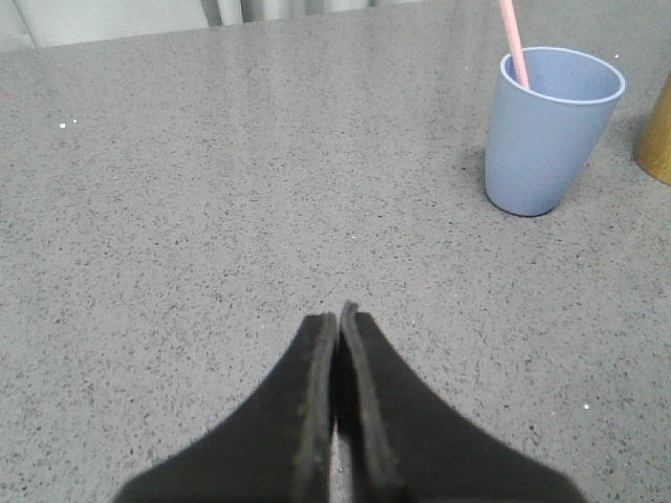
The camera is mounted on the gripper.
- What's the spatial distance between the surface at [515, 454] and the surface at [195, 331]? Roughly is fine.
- 11 inches or so.
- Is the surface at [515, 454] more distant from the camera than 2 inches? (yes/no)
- Yes.
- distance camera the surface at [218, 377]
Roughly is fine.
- It's about 11 inches away.
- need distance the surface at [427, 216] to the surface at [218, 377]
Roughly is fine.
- Roughly 8 inches in a straight line.
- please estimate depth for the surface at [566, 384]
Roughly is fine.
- 12 inches from the camera.
